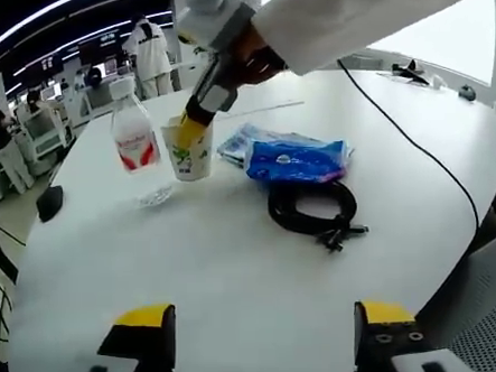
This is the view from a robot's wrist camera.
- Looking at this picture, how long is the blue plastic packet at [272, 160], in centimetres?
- 13.5 centimetres
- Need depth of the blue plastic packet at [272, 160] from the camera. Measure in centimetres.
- 32.1 centimetres
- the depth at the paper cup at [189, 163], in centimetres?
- 29.4 centimetres
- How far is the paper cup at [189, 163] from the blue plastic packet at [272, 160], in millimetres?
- 112 millimetres
